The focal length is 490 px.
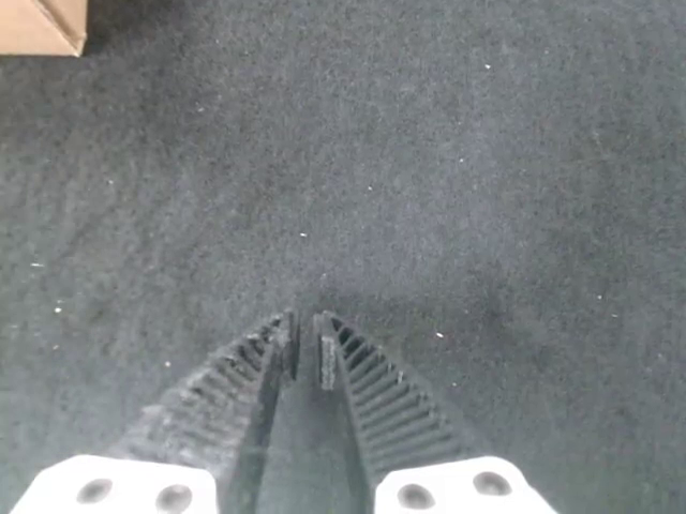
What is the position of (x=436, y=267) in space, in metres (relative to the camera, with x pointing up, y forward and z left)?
(-0.005, 0.165, -0.034)

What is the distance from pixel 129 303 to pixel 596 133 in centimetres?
17.1

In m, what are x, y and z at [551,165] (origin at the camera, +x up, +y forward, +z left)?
(0.031, 0.171, -0.076)

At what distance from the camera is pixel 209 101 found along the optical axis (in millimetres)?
167

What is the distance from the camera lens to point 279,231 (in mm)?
163

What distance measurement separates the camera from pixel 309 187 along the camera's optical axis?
6.52 inches

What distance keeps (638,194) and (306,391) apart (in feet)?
0.437

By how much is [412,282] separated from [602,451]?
8.4cm

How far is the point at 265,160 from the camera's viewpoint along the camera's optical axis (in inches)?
6.53

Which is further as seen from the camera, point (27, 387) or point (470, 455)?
point (27, 387)

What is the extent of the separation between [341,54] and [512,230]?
86 millimetres

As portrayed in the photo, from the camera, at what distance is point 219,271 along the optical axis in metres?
0.161

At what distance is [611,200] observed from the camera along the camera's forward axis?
171mm

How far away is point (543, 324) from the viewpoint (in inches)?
6.47

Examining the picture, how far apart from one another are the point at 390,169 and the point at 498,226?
4.2cm

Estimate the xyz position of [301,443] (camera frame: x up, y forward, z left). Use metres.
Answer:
(-0.060, 0.154, 0.011)

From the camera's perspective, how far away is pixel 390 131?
0.169 m

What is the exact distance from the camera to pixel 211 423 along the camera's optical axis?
9.0cm

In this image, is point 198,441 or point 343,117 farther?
point 343,117

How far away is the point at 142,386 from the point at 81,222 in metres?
0.057

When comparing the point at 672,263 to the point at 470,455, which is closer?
the point at 470,455
